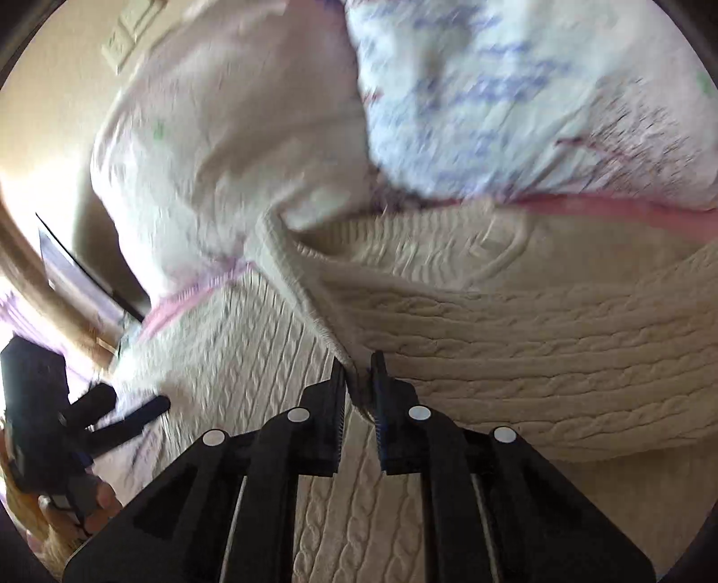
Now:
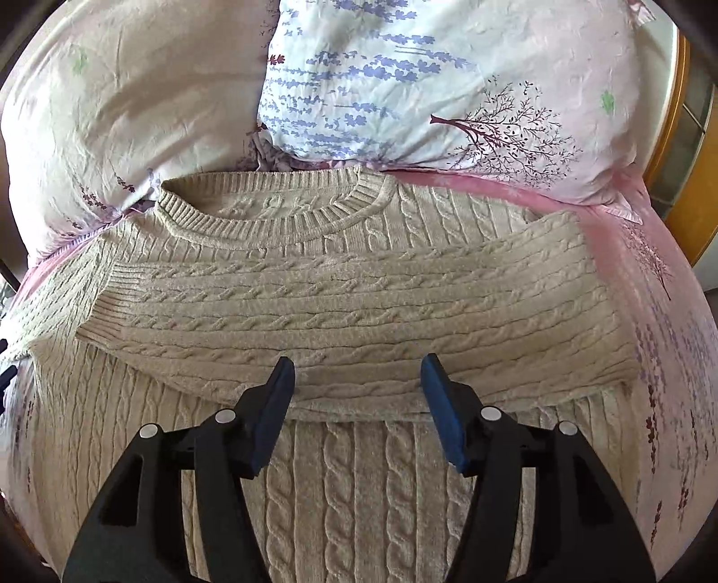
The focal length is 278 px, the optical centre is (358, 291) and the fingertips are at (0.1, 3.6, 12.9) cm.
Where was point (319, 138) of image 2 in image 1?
[443, 175]
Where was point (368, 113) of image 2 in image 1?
[489, 142]
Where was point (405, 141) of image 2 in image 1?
[533, 167]
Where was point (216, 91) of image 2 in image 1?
[318, 138]
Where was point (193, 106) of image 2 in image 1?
[299, 155]
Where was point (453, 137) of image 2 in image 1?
[580, 157]
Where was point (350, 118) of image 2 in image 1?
[471, 150]
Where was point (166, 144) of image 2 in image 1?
[280, 196]
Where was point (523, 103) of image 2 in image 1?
[638, 105]
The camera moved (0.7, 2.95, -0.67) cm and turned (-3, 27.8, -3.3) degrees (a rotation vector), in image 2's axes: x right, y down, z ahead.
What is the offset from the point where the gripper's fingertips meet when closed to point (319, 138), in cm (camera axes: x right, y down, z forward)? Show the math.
Same point in image 1: (443, 175)
Lens distortion: too large to triangulate
Depth ≈ 20.7 cm
Right of the camera ≈ -3.3 cm
Down from the camera ≈ -12.9 cm
From the fingertips = (right, down, depth) - fingertips = (-3.3, -12.9, 20.7) - (0.1, 3.6, 12.9) = (-3.4, -16.5, 7.8) cm
Between the fingers? no
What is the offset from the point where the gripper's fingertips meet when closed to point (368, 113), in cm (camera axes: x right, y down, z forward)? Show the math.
Same point in image 1: (489, 142)
Lens distortion: too large to triangulate
Depth ≈ 18.3 cm
Right of the camera ≈ 0.8 cm
Down from the camera ≈ -13.8 cm
From the fingertips = (right, down, depth) - fingertips = (0.8, -13.8, 18.3) - (0.1, 3.6, 12.9) = (0.7, -17.4, 5.4) cm
Between the fingers? no
